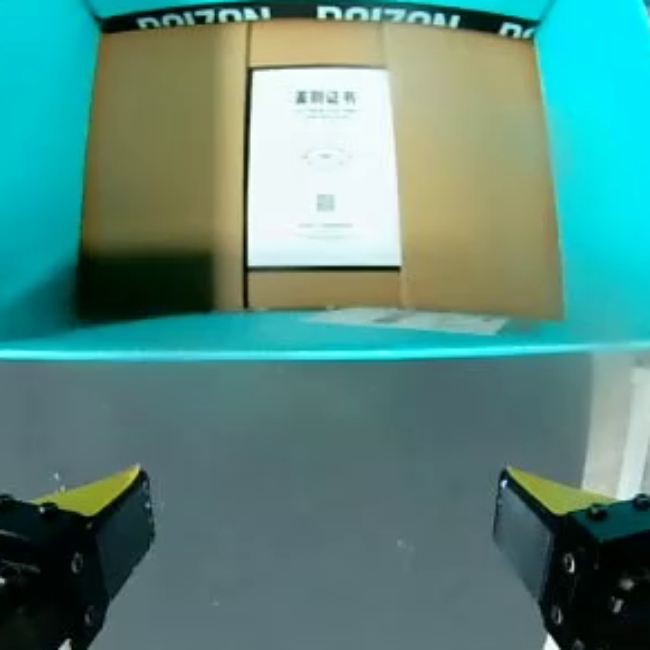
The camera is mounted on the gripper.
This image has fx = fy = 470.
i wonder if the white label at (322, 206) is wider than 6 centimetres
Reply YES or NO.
YES.
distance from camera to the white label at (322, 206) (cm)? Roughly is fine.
Depth: 35 centimetres.
